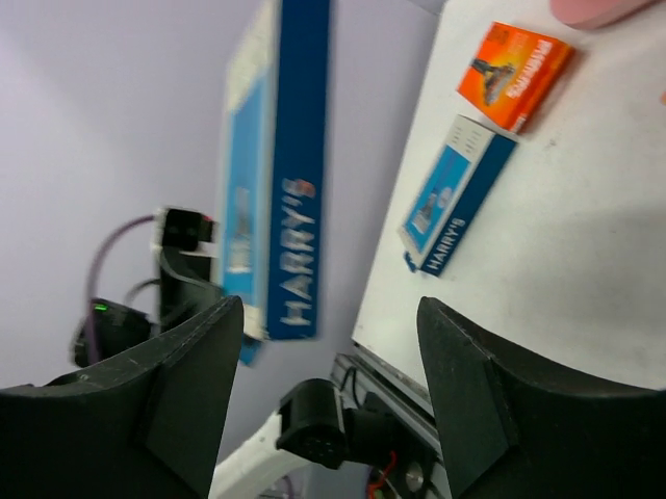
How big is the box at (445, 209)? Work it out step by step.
Actual span ≈ 19.3 cm
Opposite edges: (414, 270), (487, 129)
Span in pixels = √((487 − 414)² + (270 − 129)²) = 159 px
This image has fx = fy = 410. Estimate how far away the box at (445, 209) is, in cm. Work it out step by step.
Depth = focal length × actual span ÷ span in pixels = 410 × 19.3 ÷ 159 = 49.8 cm
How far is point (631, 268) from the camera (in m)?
0.29
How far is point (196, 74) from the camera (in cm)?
74.6
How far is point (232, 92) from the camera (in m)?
0.29
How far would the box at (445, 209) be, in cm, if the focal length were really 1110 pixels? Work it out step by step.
Depth = focal length × actual span ÷ span in pixels = 1110 × 19.3 ÷ 159 = 134.7 cm
